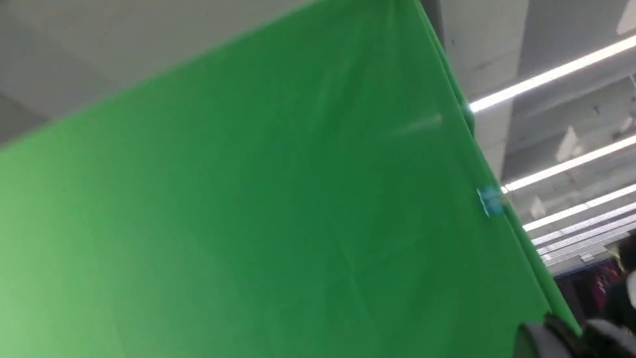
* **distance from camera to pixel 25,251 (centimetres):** 71.2
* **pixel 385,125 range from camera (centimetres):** 64.8
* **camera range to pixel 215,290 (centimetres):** 65.4
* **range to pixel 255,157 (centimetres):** 67.3
